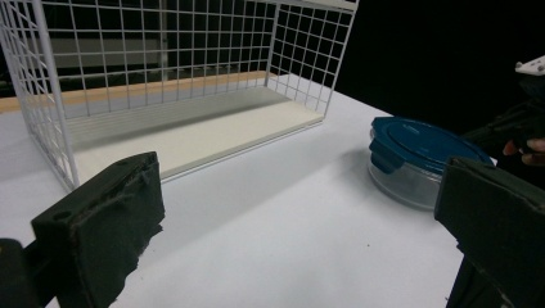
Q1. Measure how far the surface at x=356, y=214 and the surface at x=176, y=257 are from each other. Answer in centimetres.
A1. About 19.4 cm, straight-line.

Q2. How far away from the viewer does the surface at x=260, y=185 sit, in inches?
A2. Depth: 12.9 in.

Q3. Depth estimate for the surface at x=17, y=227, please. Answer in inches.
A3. The camera is 8.8 in from the surface at x=17, y=227.

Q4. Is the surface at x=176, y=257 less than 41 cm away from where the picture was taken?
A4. Yes

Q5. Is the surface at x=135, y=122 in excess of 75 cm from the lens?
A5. No

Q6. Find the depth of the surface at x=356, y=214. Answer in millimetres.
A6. I'd say 313 mm.

